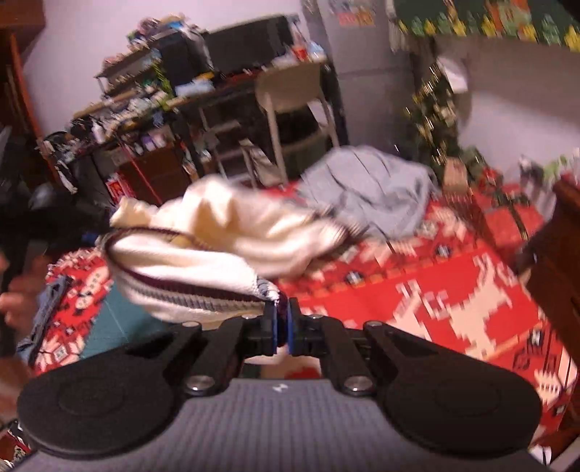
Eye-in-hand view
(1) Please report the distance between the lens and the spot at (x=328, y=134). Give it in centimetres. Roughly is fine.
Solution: 115 cm
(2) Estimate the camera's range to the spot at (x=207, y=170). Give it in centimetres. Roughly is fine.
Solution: 175 cm
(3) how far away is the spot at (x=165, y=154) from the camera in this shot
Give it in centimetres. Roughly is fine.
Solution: 166 cm
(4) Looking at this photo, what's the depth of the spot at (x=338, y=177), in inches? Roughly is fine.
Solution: 18 in
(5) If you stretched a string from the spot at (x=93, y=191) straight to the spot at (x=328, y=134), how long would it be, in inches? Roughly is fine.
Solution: 86 in
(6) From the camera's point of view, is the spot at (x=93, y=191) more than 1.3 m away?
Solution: Yes
